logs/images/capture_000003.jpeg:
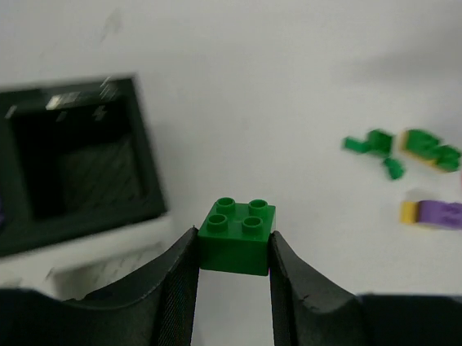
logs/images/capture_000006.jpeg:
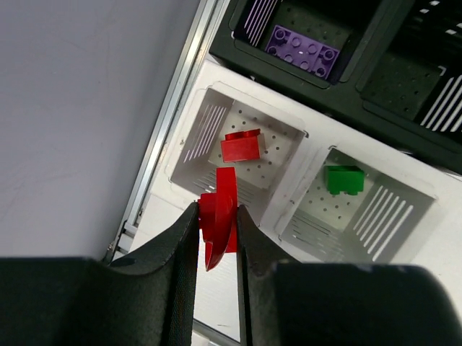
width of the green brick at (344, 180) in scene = 3 cm.
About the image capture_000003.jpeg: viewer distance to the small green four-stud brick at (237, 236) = 14 cm.
